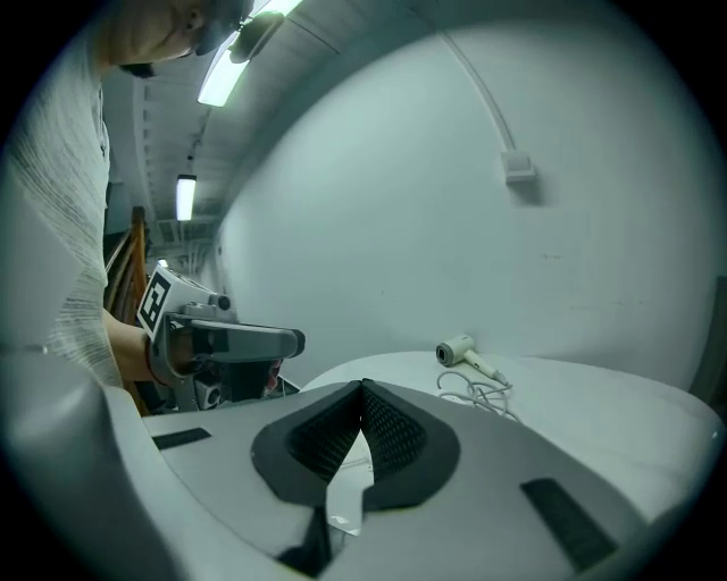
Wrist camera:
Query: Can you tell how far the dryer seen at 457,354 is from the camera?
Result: 45.8 cm from the camera.
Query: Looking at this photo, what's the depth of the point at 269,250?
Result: Its depth is about 121.4 cm.
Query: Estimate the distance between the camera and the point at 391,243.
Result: About 63.2 cm.
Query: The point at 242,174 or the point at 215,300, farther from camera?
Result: I think the point at 242,174.
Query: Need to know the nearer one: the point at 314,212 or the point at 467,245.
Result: The point at 467,245 is closer to the camera.
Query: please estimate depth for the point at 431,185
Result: Somewhere near 50.2 cm.
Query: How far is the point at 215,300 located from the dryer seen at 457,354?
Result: Estimated: 56.9 cm.
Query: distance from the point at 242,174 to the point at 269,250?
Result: Somewhere around 115.4 cm.
